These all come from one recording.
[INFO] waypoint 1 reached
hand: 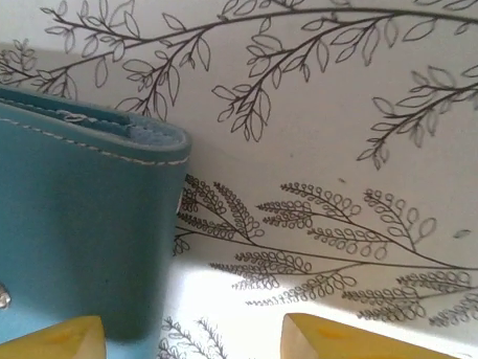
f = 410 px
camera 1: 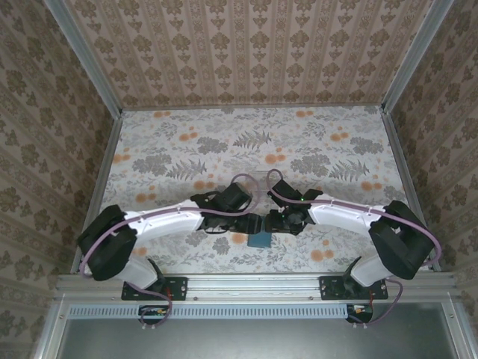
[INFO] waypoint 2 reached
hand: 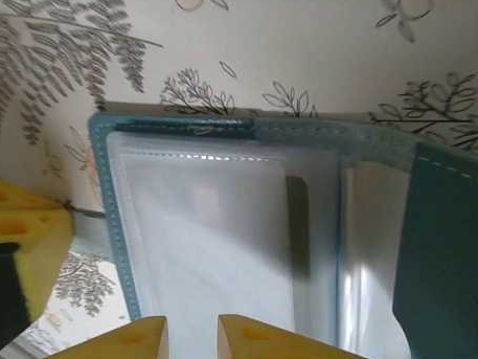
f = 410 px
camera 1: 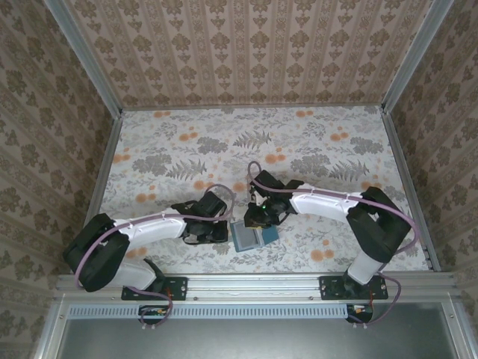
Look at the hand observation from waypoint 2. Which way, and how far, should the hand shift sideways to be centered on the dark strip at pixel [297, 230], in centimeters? Right: 2.8 centimetres
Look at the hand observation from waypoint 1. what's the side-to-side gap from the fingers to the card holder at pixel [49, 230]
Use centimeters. Left: 3.4 centimetres
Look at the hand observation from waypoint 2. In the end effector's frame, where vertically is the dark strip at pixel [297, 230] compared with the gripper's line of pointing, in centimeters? Up: 1.2 centimetres
